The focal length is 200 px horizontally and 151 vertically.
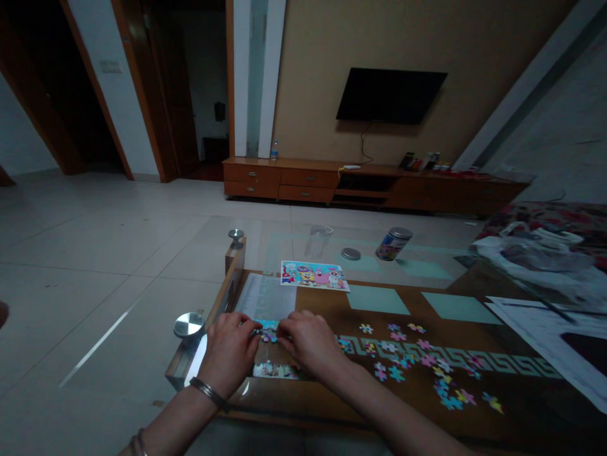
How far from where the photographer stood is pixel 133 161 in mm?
1702

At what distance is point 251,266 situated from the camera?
0.893 metres

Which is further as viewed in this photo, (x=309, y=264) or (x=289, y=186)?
(x=289, y=186)

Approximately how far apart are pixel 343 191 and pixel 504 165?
1424mm

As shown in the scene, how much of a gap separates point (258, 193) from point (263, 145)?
1.843 ft

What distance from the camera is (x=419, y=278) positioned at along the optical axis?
0.676m

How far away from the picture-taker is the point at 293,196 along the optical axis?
1765mm

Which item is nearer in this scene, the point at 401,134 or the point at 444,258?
the point at 444,258

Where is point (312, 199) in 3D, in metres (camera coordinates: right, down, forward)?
(0.061, -0.341, 1.817)

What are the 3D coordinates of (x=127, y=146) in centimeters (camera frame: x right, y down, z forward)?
(-167.9, -104.1, 158.2)

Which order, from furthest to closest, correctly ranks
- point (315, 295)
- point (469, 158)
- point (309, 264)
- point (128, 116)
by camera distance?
point (469, 158)
point (128, 116)
point (315, 295)
point (309, 264)

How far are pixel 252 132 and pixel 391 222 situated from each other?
5.135 feet

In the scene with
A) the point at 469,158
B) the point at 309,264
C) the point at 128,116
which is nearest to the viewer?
the point at 309,264

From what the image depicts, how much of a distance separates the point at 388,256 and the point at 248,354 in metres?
0.480

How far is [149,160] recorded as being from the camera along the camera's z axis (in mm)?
1746

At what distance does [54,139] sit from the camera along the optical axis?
4.636ft

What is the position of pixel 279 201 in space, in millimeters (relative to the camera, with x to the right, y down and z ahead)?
(-228, -325, 1790)

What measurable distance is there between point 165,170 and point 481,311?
2.543 metres

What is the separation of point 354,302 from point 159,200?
6.143 ft

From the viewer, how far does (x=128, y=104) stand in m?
1.382

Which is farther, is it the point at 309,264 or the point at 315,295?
the point at 315,295

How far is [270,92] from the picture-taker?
1.482 m

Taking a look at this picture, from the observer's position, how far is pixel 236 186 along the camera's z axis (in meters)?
1.611
